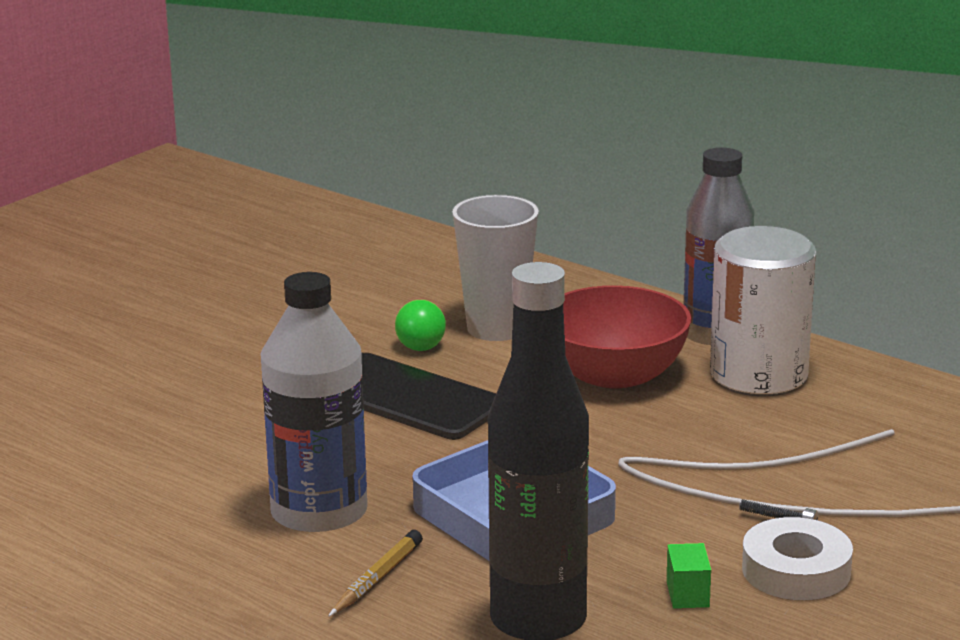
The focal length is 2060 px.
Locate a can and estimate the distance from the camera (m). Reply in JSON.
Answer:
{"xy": [762, 310], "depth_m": 1.503}

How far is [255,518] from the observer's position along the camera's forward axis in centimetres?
138.6

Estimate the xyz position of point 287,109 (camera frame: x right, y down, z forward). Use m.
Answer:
(-0.437, -0.478, 4.682)

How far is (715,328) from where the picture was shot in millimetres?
1538

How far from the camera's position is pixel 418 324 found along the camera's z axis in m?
1.59

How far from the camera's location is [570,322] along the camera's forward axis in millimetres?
1595

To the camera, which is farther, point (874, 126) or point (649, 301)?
point (874, 126)

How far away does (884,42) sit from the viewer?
15.966 ft

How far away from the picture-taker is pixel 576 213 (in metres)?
4.10

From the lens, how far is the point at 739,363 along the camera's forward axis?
1.53 meters

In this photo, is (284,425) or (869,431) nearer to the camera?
(284,425)

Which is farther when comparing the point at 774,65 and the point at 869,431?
the point at 774,65

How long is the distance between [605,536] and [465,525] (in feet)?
0.31

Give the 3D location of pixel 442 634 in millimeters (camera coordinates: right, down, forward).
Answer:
(-23, 192, 1258)

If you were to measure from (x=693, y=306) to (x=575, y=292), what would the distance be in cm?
9.5

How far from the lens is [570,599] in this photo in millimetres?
1246

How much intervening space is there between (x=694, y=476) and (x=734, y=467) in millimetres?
29

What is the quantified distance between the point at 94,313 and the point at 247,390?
198mm
